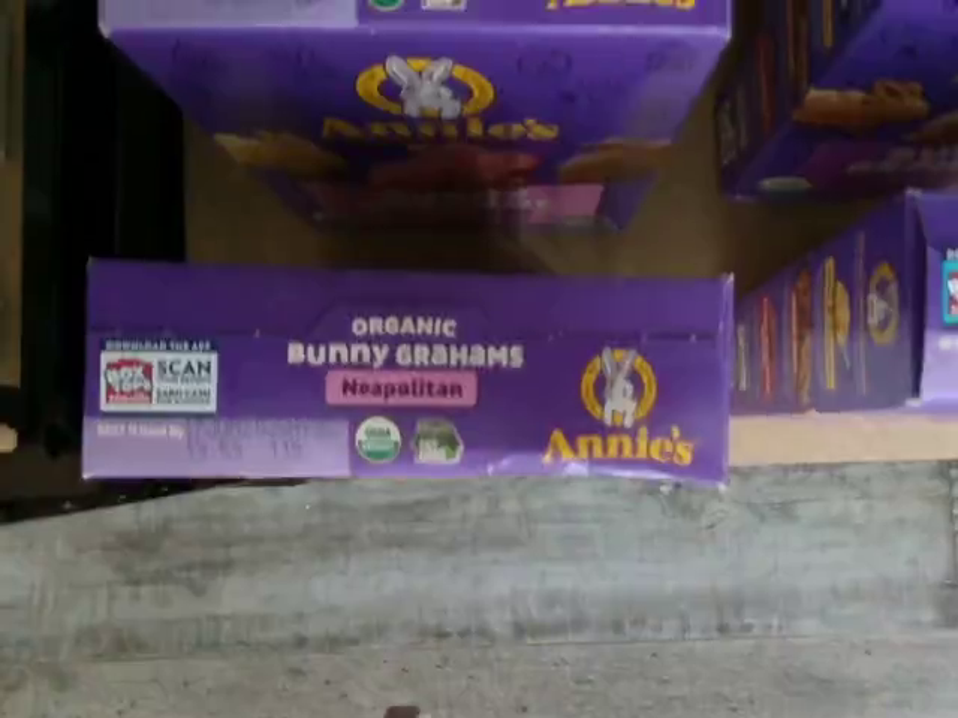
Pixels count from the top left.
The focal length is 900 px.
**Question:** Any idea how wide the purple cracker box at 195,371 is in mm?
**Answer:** 43 mm.

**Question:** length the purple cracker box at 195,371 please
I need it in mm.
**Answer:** 136 mm.

